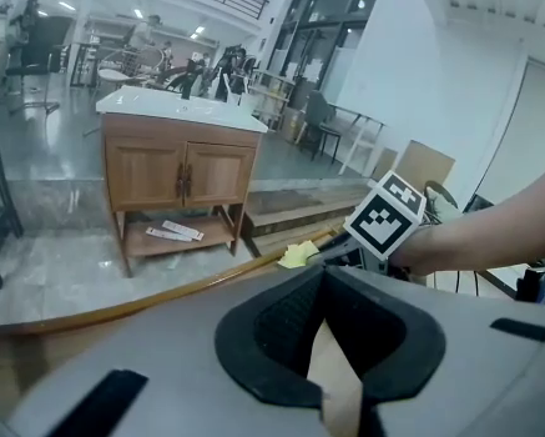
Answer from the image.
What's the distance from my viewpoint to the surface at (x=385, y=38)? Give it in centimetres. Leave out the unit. 153
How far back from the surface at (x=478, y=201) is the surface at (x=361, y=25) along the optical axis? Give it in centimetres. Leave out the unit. 66
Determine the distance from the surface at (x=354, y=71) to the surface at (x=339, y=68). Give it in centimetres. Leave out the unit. 75
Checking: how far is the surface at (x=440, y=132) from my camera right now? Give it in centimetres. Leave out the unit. 143
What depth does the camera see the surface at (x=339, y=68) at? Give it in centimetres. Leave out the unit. 261
